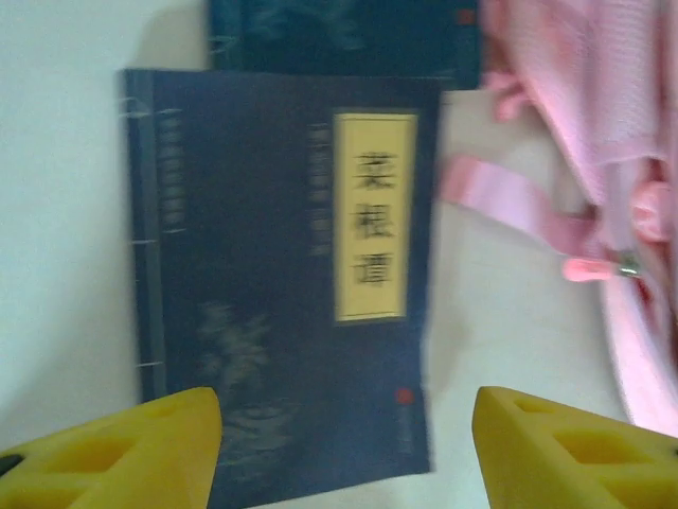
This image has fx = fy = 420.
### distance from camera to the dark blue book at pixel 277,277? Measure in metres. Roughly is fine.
0.18 m

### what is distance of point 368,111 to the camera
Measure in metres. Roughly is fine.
0.18 m

